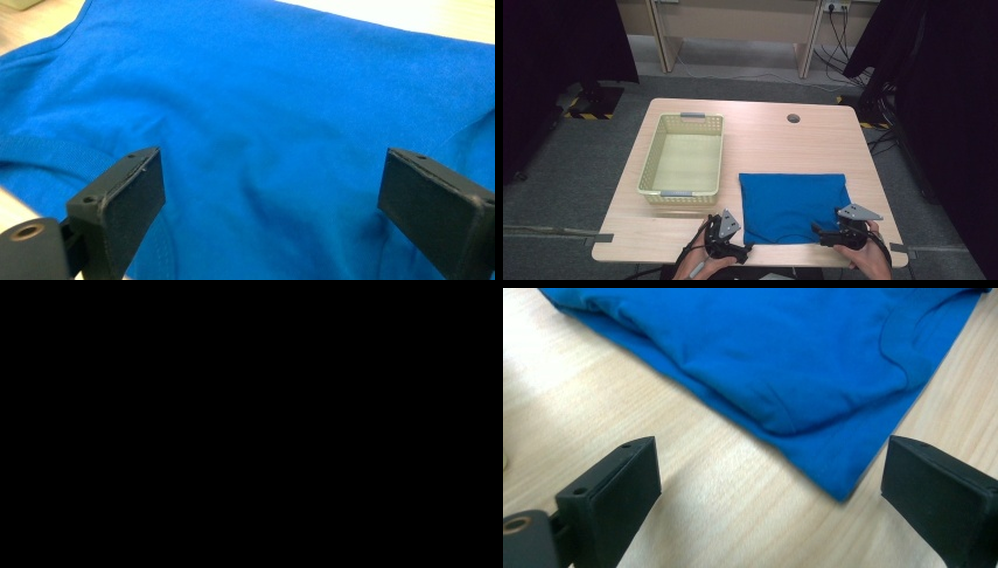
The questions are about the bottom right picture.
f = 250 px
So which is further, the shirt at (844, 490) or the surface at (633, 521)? The shirt at (844, 490).
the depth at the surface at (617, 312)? Around 139 millimeters.
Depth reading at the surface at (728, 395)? Around 116 millimeters.
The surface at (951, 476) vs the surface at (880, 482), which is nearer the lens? The surface at (951, 476).
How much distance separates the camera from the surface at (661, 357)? Around 137 millimeters.
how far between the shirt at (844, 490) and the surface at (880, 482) Around 18 millimeters.
